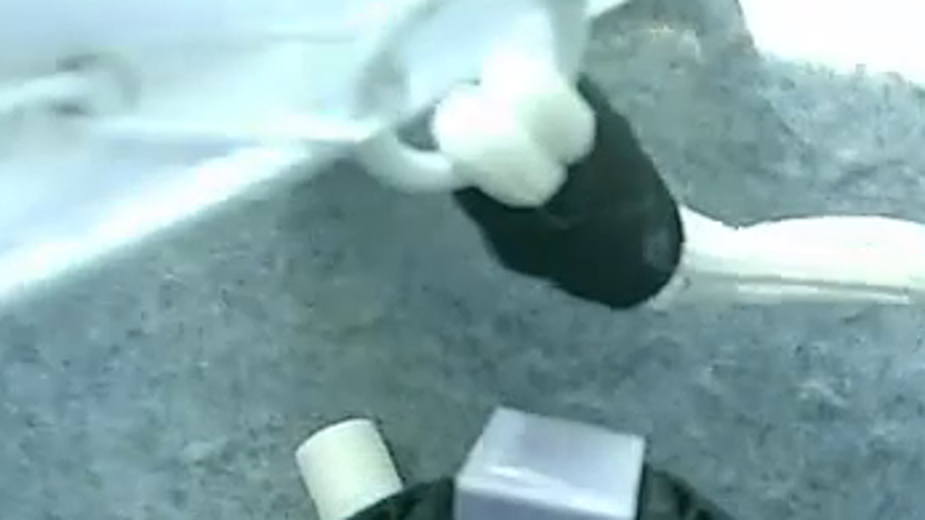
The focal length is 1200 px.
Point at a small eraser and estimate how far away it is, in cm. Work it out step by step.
Position in the image: (345, 465)
Opposite edges: (308, 486), (384, 448)
Span in pixels = √((384 − 308)² + (486 − 448)²) = 85 px
Real span ≈ 1.9 cm
Depth = focal length × real span / span in pixels = 1200 × 1.9 / 85 = 26.8 cm
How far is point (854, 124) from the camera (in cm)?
26.0
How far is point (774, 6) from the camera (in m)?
0.272
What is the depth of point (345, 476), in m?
0.270
